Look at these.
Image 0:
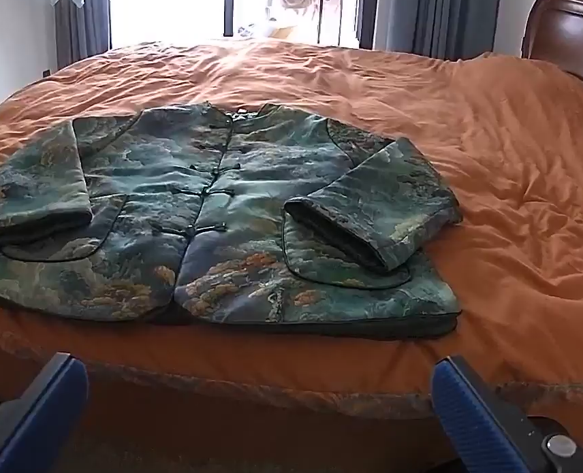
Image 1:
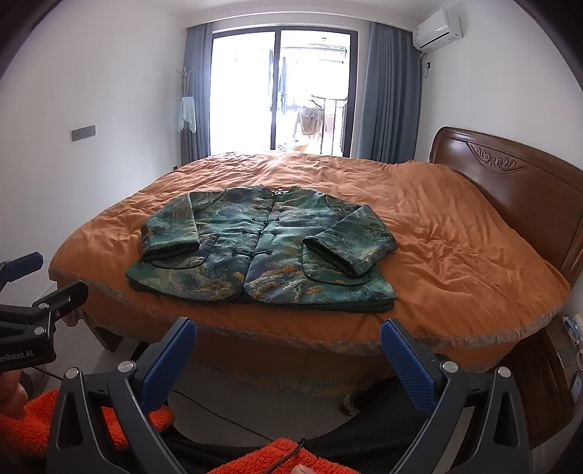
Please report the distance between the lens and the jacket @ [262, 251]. 0.470 m, roughly.
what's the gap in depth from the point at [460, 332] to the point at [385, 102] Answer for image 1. The point at [385, 102] sits 1.893 m further back.
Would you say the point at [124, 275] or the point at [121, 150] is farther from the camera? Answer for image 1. The point at [121, 150], by depth.
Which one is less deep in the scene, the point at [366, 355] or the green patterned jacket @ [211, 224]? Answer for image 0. The point at [366, 355], I think.
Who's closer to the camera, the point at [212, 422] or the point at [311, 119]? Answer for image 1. The point at [212, 422] sits closer.
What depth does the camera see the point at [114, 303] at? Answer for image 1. About 0.425 m.
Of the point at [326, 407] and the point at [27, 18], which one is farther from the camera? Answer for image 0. My answer is the point at [27, 18].
